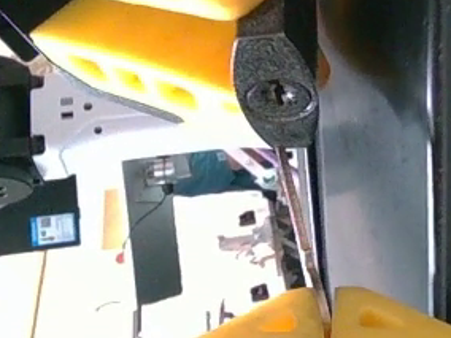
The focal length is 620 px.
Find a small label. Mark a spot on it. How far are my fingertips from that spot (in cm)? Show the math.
Where the fingertips would meet: at (325, 319), depth ~ 9.3 cm
Small label: at (50, 230), depth ~ 98.6 cm
Ahead = object depth - fingertip depth = 98.6 - 9.3 = 89.3 cm
Right of the fingertips ~ -42.9 cm
Down from the fingertips ~ 20.0 cm
Total distance = sqrt(ahead**2 + right**2 + down**2) = sqrt(89.3**2 + (-42.9)**2 + 20.0**2) = 101.1 cm
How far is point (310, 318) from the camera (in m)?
0.081
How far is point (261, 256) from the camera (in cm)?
358.7
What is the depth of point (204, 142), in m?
0.462
